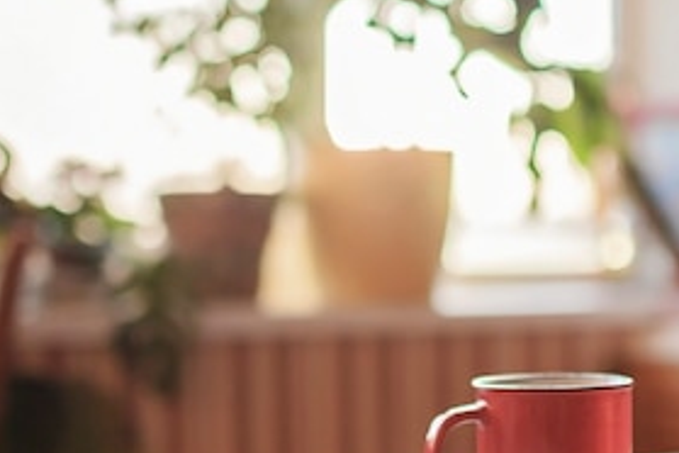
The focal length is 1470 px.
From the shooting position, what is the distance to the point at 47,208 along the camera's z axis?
2.07m

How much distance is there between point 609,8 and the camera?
292cm

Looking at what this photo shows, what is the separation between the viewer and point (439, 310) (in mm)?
2303

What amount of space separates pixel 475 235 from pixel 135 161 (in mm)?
673

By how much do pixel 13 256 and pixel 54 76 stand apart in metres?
0.78

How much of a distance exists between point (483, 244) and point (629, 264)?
0.92ft

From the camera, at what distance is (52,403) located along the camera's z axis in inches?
76.8

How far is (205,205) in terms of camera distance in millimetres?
2222

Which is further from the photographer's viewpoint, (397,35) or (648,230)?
(648,230)

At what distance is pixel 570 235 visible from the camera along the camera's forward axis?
2.82m

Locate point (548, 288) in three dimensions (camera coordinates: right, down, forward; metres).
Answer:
(0.40, 0.12, 2.77)

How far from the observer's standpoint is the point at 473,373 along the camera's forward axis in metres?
2.35

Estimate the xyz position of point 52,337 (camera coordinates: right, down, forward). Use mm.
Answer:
(-395, 154, 2073)

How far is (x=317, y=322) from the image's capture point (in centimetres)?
221

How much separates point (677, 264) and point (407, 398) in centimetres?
54

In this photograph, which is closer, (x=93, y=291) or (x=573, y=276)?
(x=93, y=291)

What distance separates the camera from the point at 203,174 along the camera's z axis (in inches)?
96.6

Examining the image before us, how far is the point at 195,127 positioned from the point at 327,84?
24cm

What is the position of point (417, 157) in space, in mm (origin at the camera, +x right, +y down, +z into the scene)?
(119, -106, 2256)

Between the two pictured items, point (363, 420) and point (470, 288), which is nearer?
point (363, 420)

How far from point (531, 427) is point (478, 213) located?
192 cm
